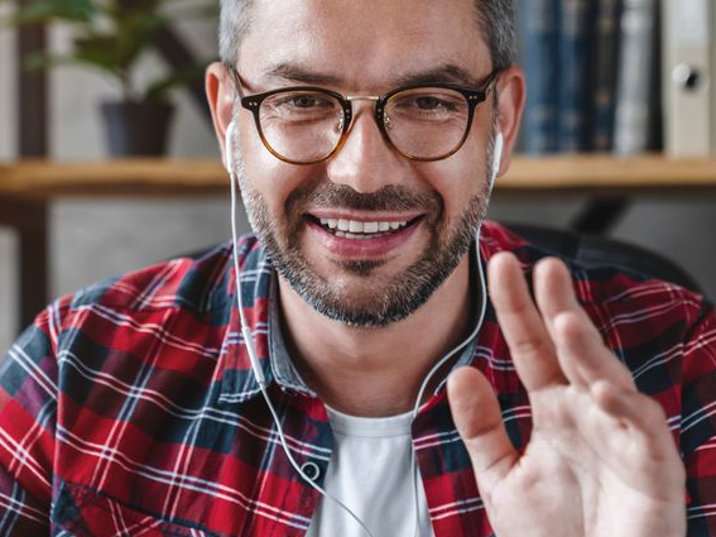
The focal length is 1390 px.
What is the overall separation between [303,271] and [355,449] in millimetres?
163

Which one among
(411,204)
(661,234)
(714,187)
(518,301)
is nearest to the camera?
(518,301)

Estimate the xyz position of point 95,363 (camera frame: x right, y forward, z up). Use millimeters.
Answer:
(-227, 1234, -83)

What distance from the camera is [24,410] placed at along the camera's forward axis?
3.98 ft

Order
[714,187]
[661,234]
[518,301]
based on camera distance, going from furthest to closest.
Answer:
[661,234], [714,187], [518,301]

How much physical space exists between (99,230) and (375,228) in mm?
1106

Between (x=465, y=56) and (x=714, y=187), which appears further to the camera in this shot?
(x=714, y=187)

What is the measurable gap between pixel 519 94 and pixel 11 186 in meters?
0.81

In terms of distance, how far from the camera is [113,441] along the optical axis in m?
1.19

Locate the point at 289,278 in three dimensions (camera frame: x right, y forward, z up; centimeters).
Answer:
(-6, 121, -1)

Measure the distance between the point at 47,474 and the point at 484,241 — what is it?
0.45 metres

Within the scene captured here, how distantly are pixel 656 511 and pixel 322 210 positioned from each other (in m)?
0.43

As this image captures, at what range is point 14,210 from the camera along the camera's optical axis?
2.01 m

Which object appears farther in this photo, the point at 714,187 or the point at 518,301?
the point at 714,187

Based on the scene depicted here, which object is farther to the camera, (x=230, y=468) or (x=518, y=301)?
(x=230, y=468)

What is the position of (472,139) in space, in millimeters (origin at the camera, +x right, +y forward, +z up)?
(97, 1176, 109)

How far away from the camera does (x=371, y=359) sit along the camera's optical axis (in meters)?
1.23

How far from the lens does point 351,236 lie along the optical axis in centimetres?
117

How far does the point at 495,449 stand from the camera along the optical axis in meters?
0.98

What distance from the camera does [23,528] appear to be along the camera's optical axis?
1.17 metres

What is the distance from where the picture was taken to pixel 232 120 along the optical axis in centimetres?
124

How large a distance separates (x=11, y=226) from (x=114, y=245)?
0.21 m

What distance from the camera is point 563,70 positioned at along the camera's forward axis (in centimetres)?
178
